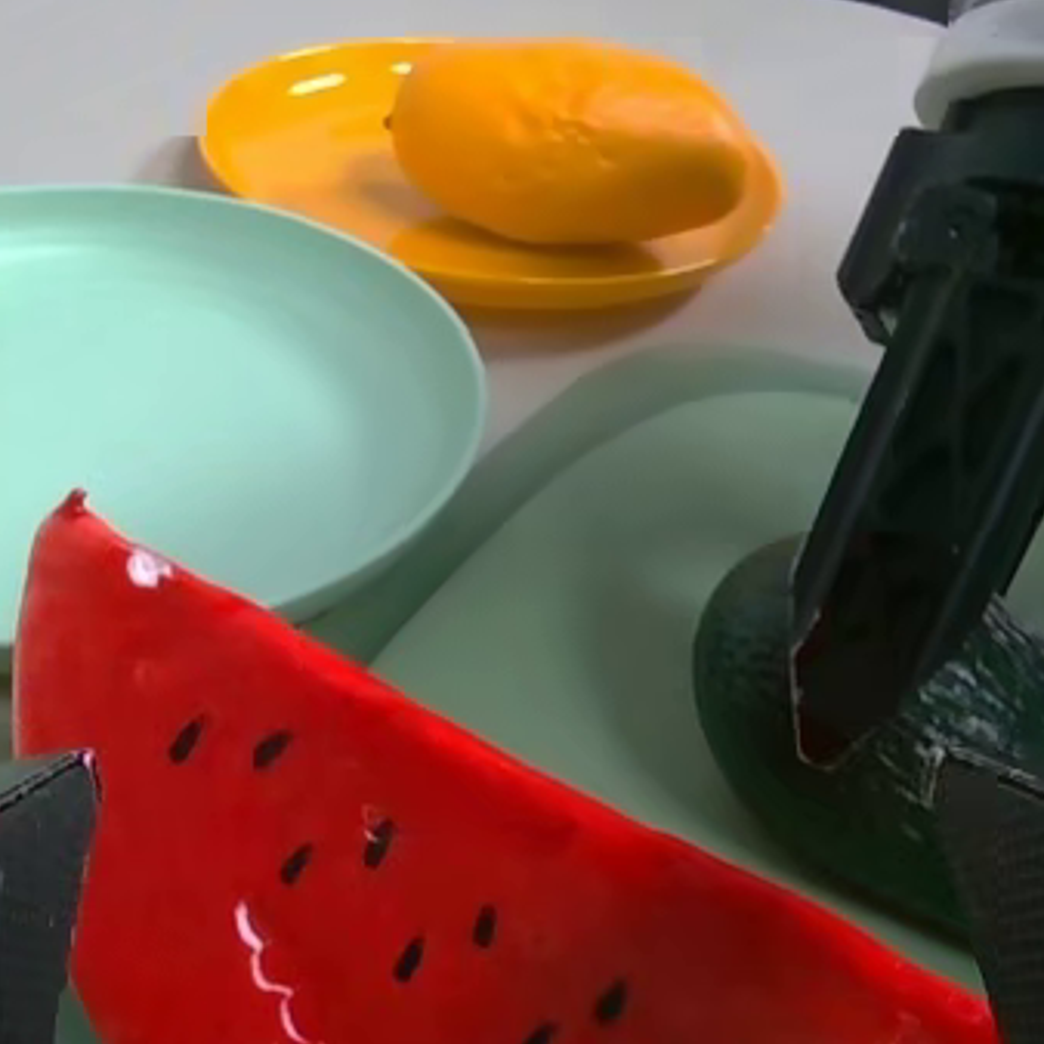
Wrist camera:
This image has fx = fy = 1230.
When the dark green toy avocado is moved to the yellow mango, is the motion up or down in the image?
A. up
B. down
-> A
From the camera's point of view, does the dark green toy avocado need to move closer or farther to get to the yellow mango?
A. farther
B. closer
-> A
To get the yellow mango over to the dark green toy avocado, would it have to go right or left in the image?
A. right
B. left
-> A
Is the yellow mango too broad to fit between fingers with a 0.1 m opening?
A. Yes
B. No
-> B
